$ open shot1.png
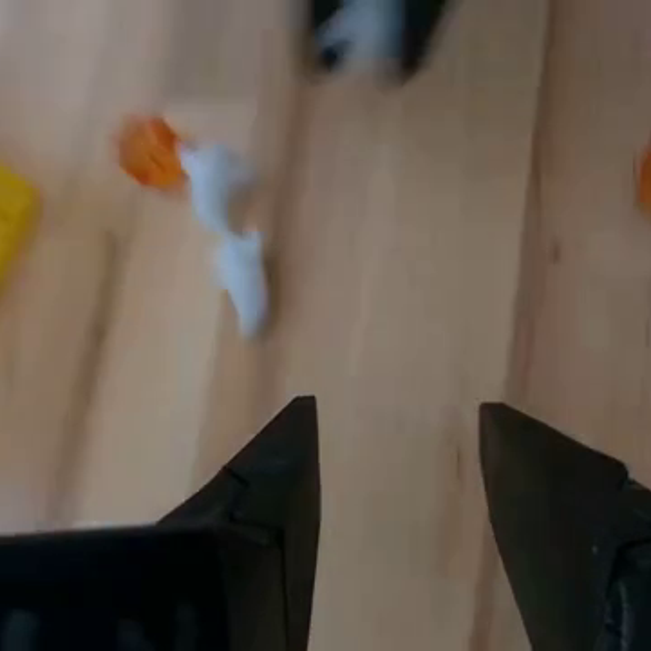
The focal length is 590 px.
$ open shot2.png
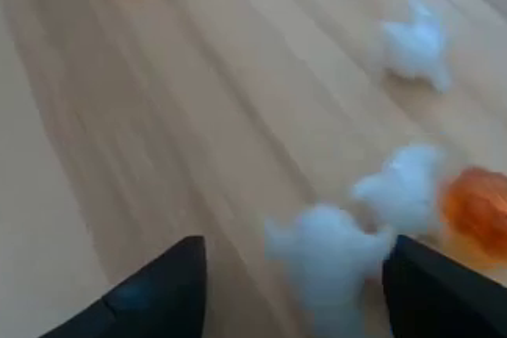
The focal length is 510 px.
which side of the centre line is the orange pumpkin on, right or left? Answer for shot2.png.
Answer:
Right.
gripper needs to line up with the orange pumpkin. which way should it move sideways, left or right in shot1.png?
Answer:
Left.
